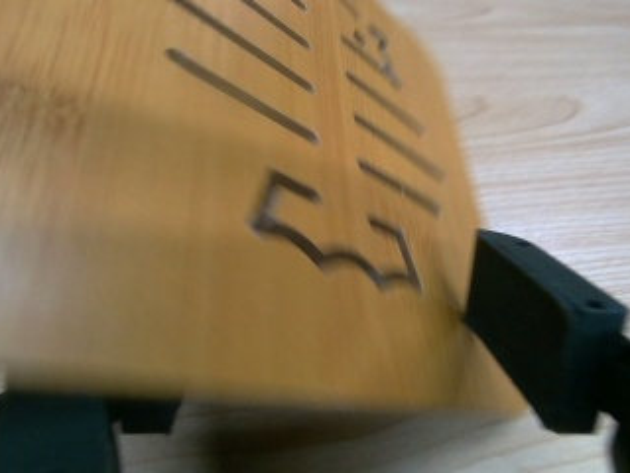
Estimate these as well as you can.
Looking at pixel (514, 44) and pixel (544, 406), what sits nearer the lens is pixel (544, 406).
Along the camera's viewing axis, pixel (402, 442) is 110 mm out.
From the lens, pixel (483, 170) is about 158 mm away.
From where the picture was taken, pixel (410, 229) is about 115 mm away.
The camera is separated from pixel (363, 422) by 111 mm.
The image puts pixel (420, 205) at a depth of 126 mm.
